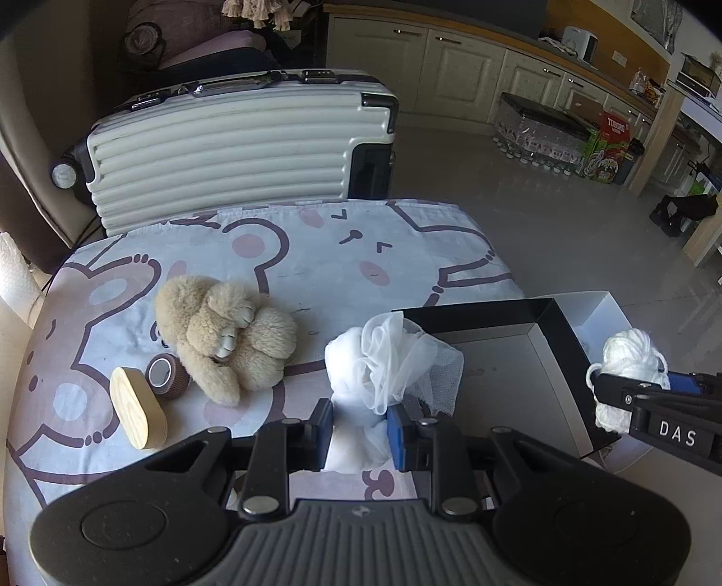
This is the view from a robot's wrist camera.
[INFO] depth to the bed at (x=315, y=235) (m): 0.450
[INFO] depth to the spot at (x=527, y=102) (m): 1.040
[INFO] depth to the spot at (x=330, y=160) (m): 0.445
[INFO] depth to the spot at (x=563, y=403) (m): 0.325
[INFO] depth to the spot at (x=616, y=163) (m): 1.139
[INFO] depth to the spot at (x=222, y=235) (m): 0.433
